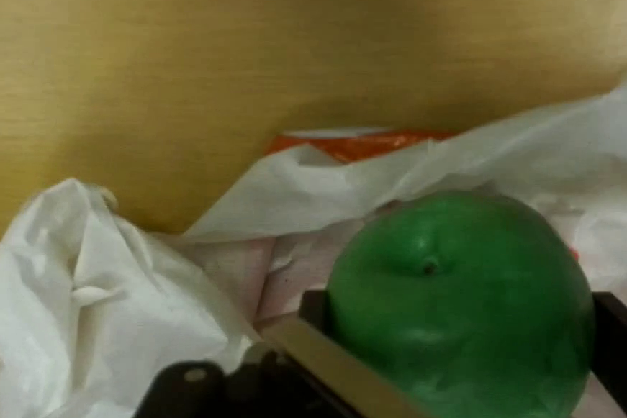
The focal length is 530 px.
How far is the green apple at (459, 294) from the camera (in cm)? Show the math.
True size ~ 7.4 cm
Edge pixels: (367, 224), (583, 388)
Apparent size = sqrt((583 - 367)**2 + (388 - 224)**2) = 271 px
Distance = focal length * true size / apparent size = 530 * 7.4 / 271 = 14.5 cm
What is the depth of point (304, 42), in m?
0.25
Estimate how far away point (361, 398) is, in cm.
9.4
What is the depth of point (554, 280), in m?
0.14
